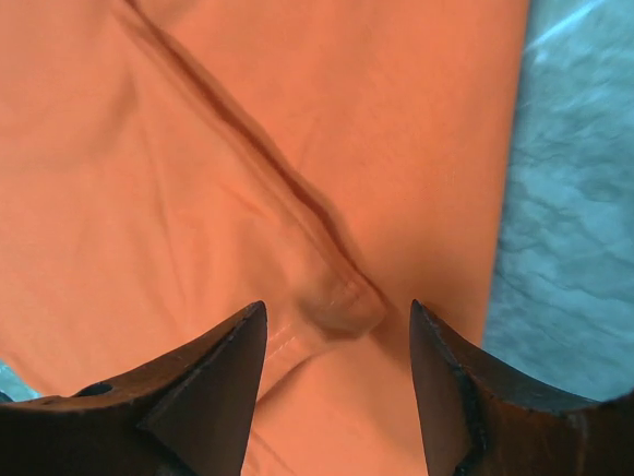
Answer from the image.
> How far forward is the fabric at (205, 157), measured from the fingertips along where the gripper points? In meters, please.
approx. 0.052m
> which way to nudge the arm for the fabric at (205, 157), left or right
left
